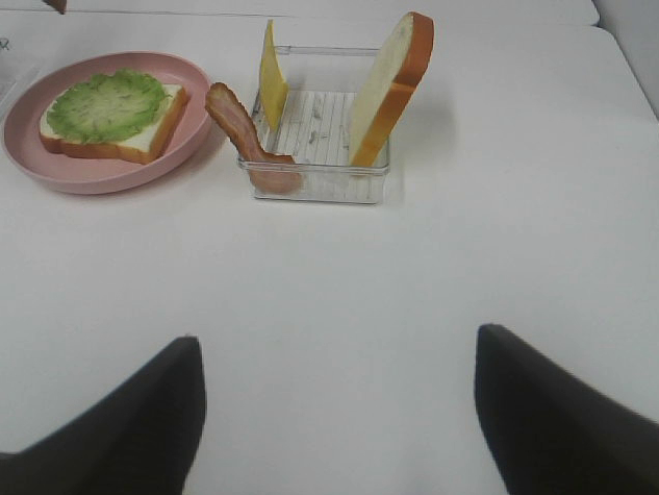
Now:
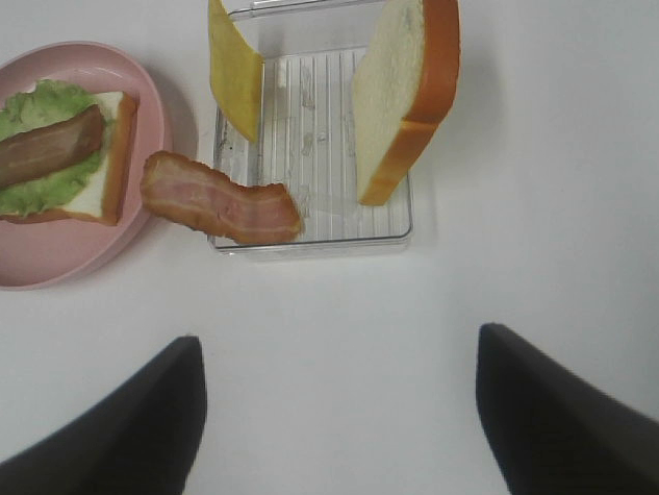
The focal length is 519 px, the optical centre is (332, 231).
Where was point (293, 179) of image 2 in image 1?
[299, 156]
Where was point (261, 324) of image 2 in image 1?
[259, 240]
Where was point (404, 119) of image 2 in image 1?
[393, 81]
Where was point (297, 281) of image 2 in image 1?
[292, 217]
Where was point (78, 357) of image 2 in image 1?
[99, 248]
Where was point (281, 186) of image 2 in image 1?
[290, 157]
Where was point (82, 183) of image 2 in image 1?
[138, 130]
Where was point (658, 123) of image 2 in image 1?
[561, 155]
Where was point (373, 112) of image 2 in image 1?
[369, 100]
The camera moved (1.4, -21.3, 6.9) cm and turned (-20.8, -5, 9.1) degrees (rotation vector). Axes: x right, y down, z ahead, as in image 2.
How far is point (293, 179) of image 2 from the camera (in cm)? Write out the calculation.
Match in image 1: (299, 156)
Lens distortion: small
With the camera's turn undone = (299, 156) rotated by (20.8, 5, -9.1) degrees = (314, -52)
Parallax in y = -52 - 179 = -231 px
Pixels from centre = -52 - 231 = -283 px
Depth = (focal length * move down - pixels from centre * move ahead) / parallax = (519 * (-21.3) - (-283) * 6.9) / (-231) = (-11054.7 - (-1952.7)) / (-231) = -9102 / (-231) = 39.4 cm
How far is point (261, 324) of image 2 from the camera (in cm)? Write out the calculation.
Match in image 1: (259, 240)
Lens distortion: small
With the camera's turn undone = (259, 240) rotated by (20.8, 5, -9.1) degrees = (289, 54)
Parallax in y = 54 - 324 = -270 px
Pixels from centre = 54 - 231 = -177 px
Depth = (focal length * move down - pixels from centre * move ahead) / parallax = (519 * (-21.3) - (-177) * 6.9) / (-270) = (-11054.7 - (-1221.3)) / (-270) = -9833.4 / (-270) = 36.4 cm
